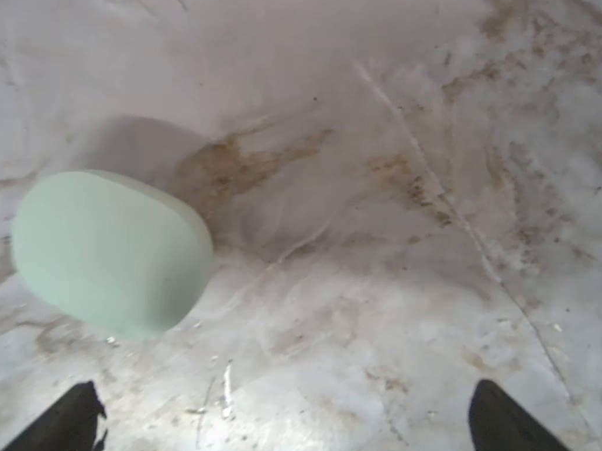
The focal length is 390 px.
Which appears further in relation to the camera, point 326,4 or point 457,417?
point 457,417

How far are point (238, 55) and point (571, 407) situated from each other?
0.548 feet

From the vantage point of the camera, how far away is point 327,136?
0.446 ft

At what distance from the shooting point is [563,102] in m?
0.136

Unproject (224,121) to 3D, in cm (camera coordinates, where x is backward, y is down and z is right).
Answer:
(-13.4, -3.5, -2.7)

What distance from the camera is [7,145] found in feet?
0.438

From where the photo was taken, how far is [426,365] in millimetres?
149

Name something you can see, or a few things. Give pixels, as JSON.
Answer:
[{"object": "mint charging case", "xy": [112, 254]}]

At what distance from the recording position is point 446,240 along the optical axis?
0.142 metres

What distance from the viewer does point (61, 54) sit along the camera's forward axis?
0.424ft

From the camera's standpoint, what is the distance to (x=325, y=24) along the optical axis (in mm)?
130

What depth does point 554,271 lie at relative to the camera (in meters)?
0.145

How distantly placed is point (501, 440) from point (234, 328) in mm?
87

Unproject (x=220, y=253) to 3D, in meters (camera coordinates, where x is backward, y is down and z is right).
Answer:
(-0.141, 0.009, -0.029)

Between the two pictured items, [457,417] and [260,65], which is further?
[457,417]

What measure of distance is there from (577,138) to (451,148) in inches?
1.72
